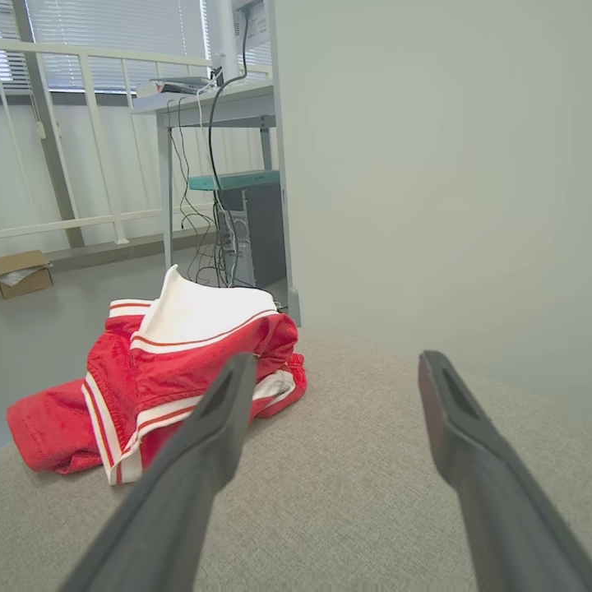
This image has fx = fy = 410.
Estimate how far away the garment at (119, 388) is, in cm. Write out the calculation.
Physical size ≈ 22.1 cm
Edge pixels: (14, 439), (280, 313)
Size in the image = √((280 − 14)² + (439 − 313)²) = 294 px
Distance from the camera = focal length × physical size ÷ size in the image = 410 × 22.1 ÷ 294 = 30.8 cm
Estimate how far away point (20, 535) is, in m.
0.253
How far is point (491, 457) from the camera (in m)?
0.073
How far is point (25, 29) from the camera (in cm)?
154.2
